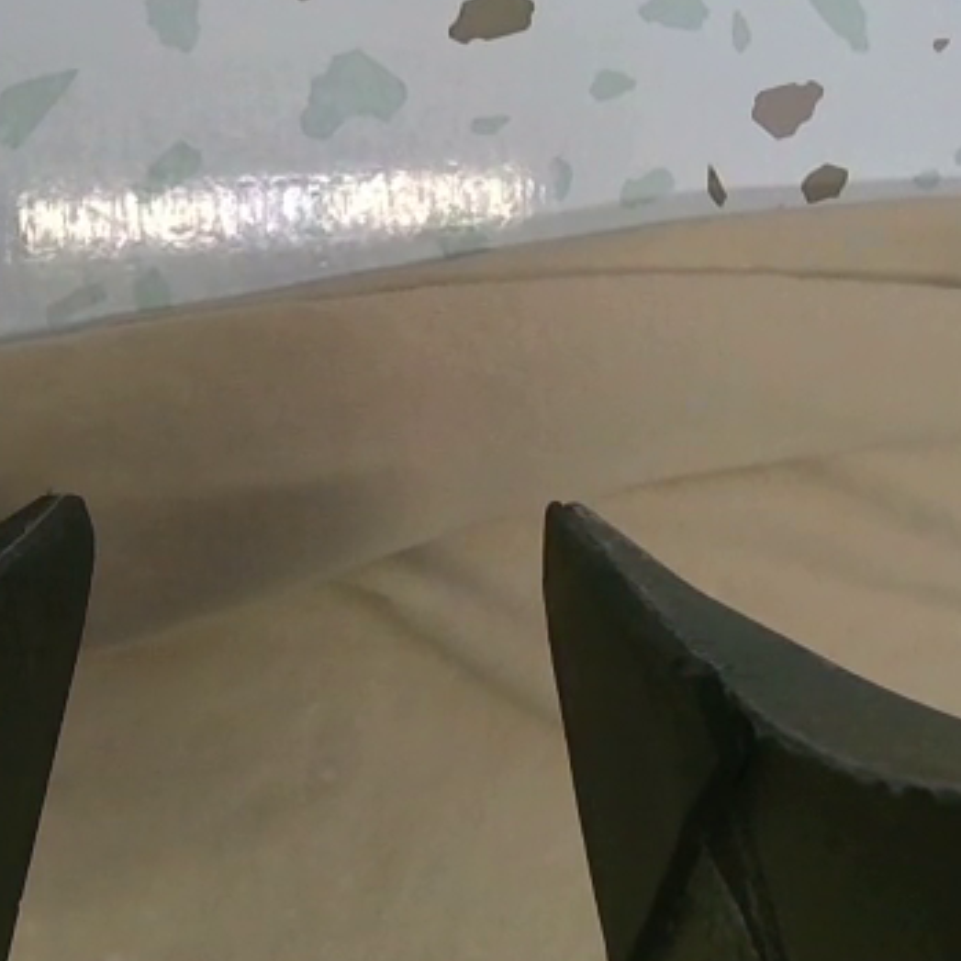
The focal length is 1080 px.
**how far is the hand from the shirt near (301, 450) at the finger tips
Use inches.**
1.8 inches

